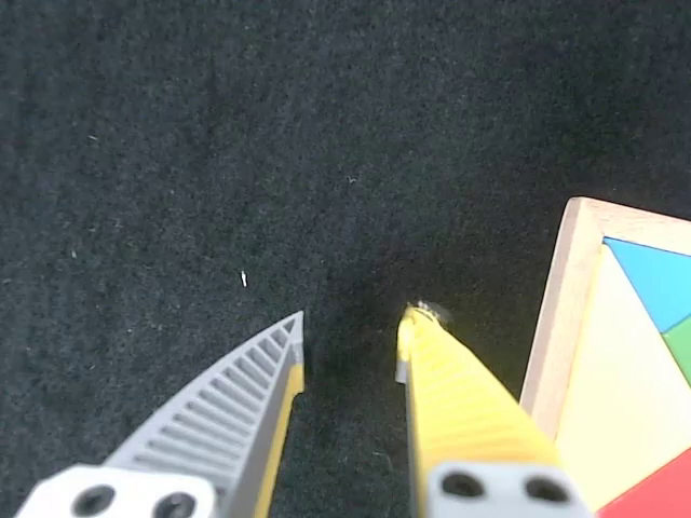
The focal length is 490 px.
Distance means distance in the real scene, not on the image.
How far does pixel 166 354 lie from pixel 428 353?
0.247 ft

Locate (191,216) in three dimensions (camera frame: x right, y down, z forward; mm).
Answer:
(-41, -10, 141)

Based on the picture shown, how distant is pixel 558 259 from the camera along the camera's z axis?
0.146m

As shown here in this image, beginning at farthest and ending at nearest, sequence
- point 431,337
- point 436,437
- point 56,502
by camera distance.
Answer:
point 431,337, point 436,437, point 56,502

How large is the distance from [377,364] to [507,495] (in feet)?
0.242

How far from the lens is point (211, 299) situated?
14.2cm

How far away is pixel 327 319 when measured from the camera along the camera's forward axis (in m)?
0.144

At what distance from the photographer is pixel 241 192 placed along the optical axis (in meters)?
0.141

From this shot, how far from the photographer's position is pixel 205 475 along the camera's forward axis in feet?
0.263

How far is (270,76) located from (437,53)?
0.161ft

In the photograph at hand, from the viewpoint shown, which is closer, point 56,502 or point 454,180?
point 56,502

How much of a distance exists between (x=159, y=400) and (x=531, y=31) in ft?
0.503

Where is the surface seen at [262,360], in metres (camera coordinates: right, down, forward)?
(-0.016, 0.025, 0.114)

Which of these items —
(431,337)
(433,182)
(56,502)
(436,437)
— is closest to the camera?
(56,502)

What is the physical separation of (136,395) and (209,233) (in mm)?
51

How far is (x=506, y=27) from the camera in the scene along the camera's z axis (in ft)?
0.473

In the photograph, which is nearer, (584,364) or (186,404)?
(186,404)

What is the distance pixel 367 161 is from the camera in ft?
0.467

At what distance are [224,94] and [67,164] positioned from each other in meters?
0.048

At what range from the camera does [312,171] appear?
5.58 inches

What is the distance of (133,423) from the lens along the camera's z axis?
0.144 meters

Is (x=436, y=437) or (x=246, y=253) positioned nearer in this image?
(x=436, y=437)

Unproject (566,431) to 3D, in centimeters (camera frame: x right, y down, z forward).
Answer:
(6.9, 5.3, 14.6)
